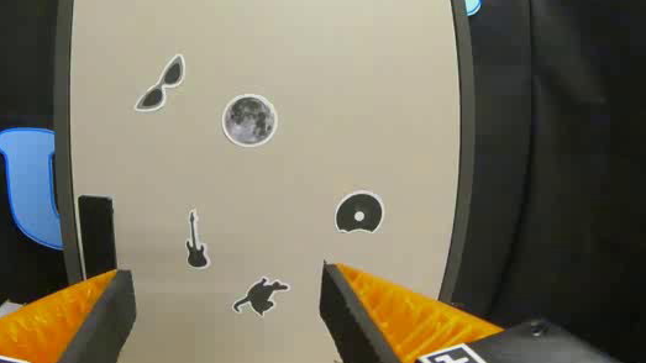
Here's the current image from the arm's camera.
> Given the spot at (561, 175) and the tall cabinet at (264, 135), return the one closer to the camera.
the tall cabinet at (264, 135)
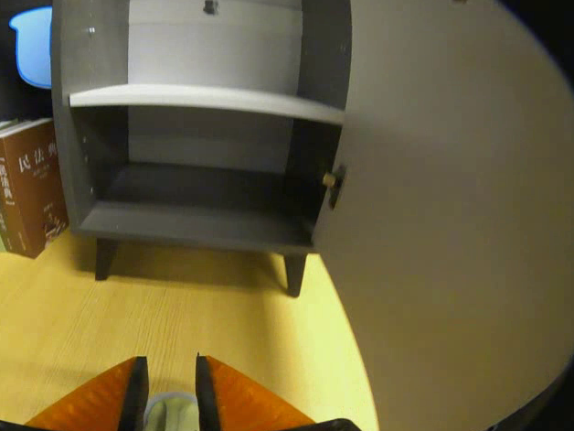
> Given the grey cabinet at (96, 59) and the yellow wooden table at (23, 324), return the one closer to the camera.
the yellow wooden table
